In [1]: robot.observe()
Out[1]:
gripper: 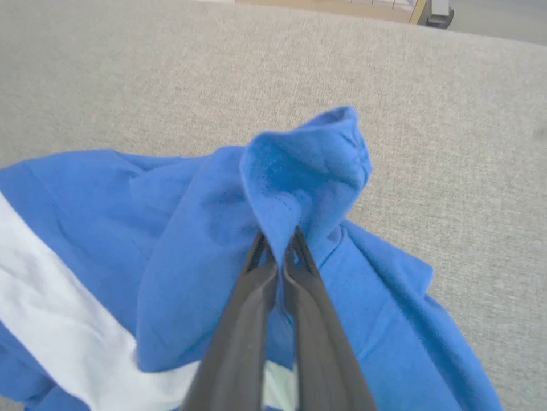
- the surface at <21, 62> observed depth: 0.241 m.
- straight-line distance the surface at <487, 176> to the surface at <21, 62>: 0.388 m.
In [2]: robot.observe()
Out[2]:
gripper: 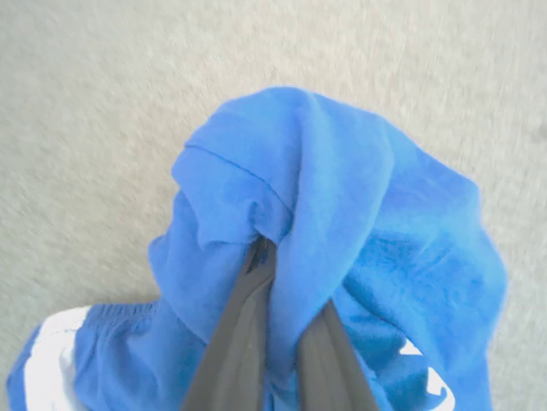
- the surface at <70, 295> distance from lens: 0.152 m.
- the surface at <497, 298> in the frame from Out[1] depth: 0.156 m.
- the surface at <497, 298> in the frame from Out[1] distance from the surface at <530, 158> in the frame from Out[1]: 0.101 m.
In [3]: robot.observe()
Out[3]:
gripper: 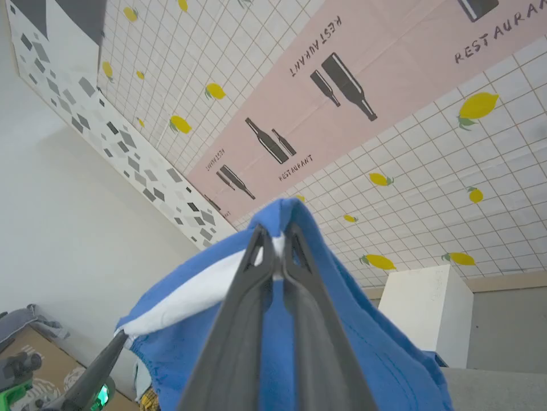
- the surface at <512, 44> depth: 0.477 m.
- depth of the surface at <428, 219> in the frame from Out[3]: 0.778 m.
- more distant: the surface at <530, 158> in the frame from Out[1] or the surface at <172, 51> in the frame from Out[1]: The surface at <172, 51> in the frame from Out[1].
